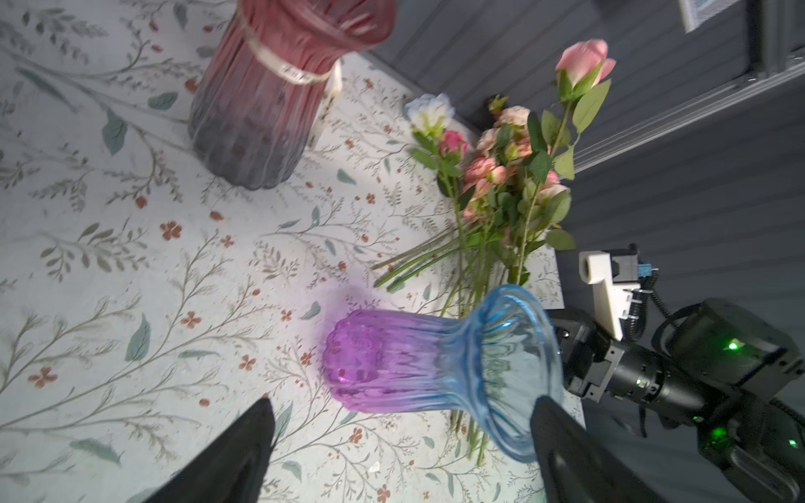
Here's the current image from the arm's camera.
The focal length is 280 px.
[request] Tap the pink rose at column 582, row 56 on its right side, camera view. Does the pink rose at column 582, row 56 end up closer or farther, relative to the red vase?
A) closer B) farther
[reply] A) closer
[request] If the gripper drifted off the red vase and ended up over the pink rose at column 582, row 56, which way did it drift, right or left?
A) left B) right
[reply] B) right
